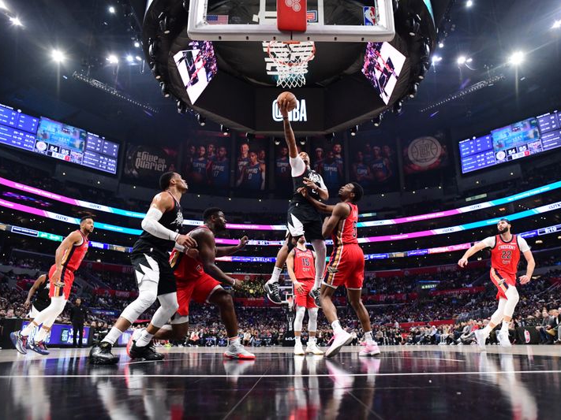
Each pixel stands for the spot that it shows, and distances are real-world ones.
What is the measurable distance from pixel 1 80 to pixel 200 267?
3552 cm

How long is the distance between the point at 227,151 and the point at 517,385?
1692 inches

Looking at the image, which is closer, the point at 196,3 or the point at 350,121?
the point at 196,3

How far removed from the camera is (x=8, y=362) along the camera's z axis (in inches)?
188

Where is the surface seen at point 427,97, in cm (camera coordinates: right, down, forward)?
(1469, -1128, 3732)

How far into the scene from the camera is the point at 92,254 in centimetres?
3904

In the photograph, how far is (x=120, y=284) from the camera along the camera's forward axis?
3745 centimetres

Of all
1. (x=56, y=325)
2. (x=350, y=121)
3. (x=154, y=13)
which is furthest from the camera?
(x=56, y=325)

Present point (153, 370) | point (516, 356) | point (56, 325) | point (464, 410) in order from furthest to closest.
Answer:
point (56, 325) > point (516, 356) > point (153, 370) > point (464, 410)

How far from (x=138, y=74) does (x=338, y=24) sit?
3347cm

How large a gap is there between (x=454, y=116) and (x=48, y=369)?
4287 centimetres

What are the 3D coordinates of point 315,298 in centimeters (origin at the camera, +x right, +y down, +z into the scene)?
(56, 141, 602)

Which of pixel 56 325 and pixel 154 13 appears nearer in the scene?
pixel 154 13

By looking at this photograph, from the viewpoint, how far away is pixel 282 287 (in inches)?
1169

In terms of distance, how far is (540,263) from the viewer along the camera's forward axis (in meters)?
34.1

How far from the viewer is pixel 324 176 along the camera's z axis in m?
44.1

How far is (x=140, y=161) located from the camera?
4143 cm

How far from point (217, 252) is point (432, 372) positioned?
346cm

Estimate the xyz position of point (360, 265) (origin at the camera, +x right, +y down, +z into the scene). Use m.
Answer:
(1.14, 0.79, 5.31)

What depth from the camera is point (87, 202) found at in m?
36.9

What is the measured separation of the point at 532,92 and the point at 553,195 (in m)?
9.84

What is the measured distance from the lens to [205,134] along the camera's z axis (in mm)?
43156

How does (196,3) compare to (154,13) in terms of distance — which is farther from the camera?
(154,13)
